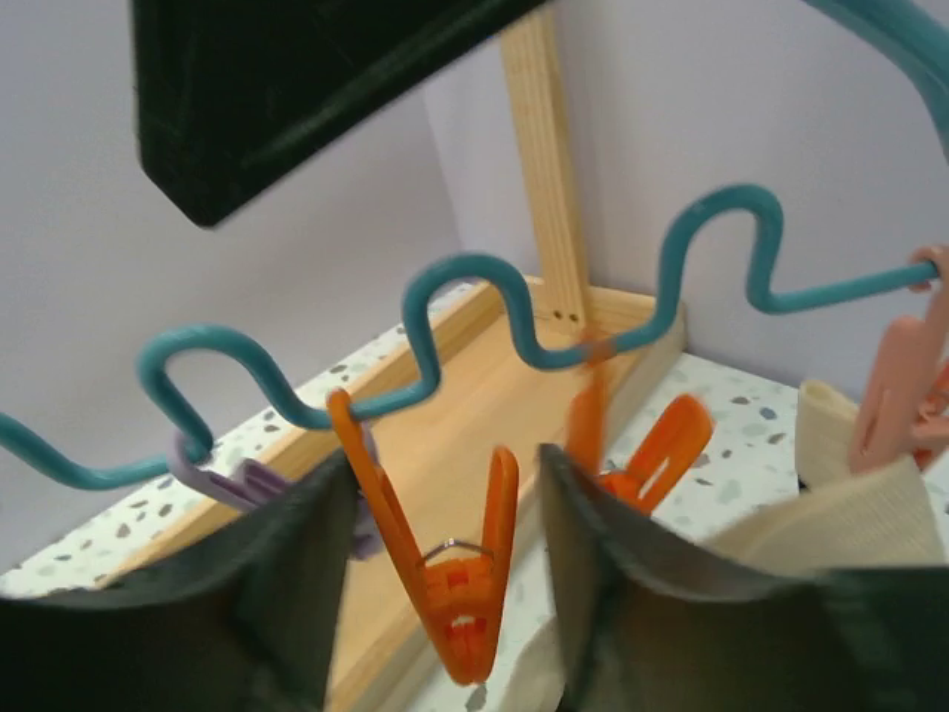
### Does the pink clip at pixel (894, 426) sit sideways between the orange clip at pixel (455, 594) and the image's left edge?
No.

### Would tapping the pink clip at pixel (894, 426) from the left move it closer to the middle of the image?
No.

